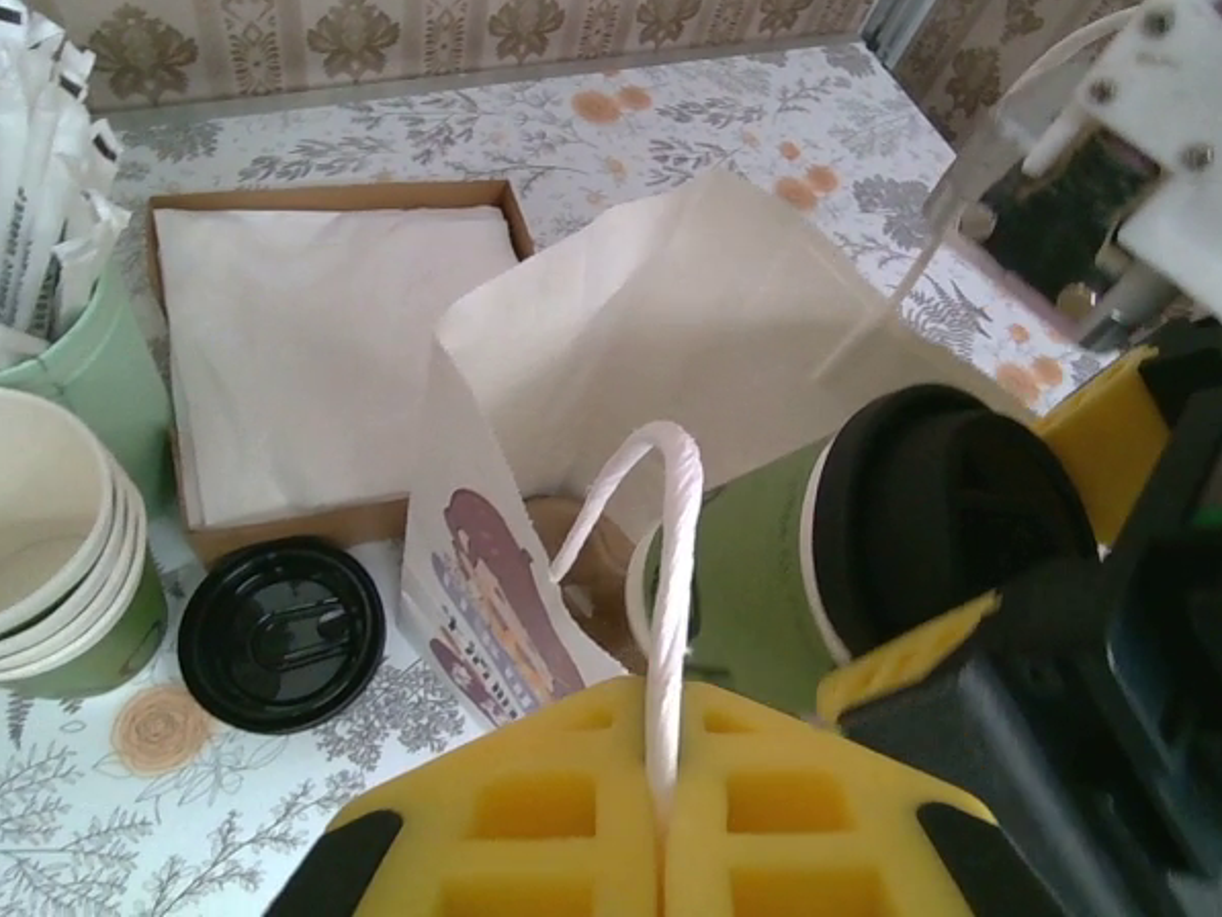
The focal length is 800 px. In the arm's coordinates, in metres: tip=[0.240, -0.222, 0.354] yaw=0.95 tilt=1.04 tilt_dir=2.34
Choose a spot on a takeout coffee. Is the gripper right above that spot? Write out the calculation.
Takeout coffee: at (913, 537)
Spot straight below the gripper: (446, 873)
Gap right in the picture ~ 0.069 m
Gap up in the picture ~ 0.048 m
Picture right, in the arm's axes = (cos(yaw), sin(yaw)) = (cos(0.95), sin(0.95)) = (0.582, 0.813)
Picture up, in the arm's axes = (-sin(yaw), cos(yaw)) = (-0.813, 0.582)
Move = gap right * picture right + gap up * picture up = 0.069 * (0.582, 0.813) + 0.048 * (-0.813, 0.582) = (0.001, 0.084) m
Target = tip + move = (0.240, -0.222) + (0.001, 0.084) = (0.241, -0.138) m
Distance to move = sqrt(0.001**2 + 0.084**2) = 0.084 m
Lined up (within 0.02 m)? 0.084 >= 0.02, so no
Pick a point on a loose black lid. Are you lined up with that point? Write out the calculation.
Loose black lid: at (281, 633)
Spot straight below the gripper: (446, 873)
Gap right in the picture ~ -0.092 m
Gap up in the picture ~ 0.100 m
Picture right, in the arm's axes = (cos(yaw), sin(yaw)) = (cos(0.95), sin(0.95)) = (0.582, 0.813)
Picture up, in the arm's axes = (-sin(yaw), cos(yaw)) = (-0.813, 0.582)
Move = gap right * picture right + gap up * picture up = -0.092 * (0.582, 0.813) + 0.100 * (-0.813, 0.582) = (-0.135, -0.017) m
Target = tip + move = (0.240, -0.222) + (-0.135, -0.017) = (0.105, -0.239) m
Distance to move = sqrt((-0.135)**2 + (-0.017)**2) = 0.136 m
Lined up (within 0.02 m)? 0.136 >= 0.02, so no
